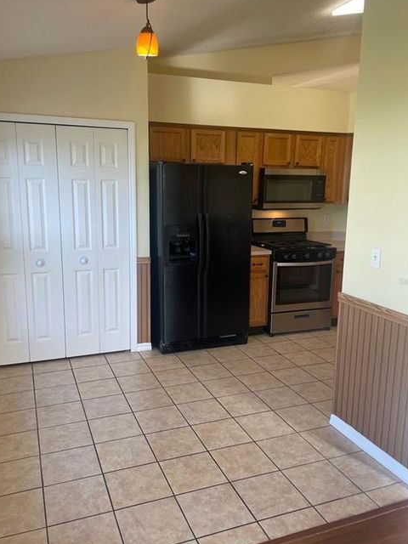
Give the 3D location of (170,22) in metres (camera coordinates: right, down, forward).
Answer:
(-0.23, -1.72, 3.21)

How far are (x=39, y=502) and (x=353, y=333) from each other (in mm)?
1982

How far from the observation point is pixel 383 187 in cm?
254

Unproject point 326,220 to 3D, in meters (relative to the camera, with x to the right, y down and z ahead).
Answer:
(1.53, -0.64, 5.73)

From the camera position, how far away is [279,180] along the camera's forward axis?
5.03m

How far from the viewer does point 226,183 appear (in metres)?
4.22

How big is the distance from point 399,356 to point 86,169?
2.83 metres

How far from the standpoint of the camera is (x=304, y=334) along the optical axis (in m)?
4.96

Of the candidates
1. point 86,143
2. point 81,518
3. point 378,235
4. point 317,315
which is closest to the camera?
point 81,518

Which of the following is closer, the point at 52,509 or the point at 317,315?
the point at 52,509

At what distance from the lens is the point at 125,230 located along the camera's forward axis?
162 inches

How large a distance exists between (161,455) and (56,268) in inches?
77.1

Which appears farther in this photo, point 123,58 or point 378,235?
point 123,58

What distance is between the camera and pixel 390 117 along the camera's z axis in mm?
2473

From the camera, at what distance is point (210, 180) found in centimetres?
416

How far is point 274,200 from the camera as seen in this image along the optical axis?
5.06 meters

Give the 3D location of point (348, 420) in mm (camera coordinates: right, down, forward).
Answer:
(921, 943, 2904)

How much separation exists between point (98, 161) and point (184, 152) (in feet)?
3.42

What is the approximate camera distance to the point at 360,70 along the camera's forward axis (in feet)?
8.67

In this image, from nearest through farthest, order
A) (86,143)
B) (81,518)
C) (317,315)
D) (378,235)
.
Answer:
(81,518) → (378,235) → (86,143) → (317,315)

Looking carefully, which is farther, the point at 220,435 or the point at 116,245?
the point at 116,245

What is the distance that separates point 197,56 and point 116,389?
10.8 ft

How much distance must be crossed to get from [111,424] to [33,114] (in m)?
2.46
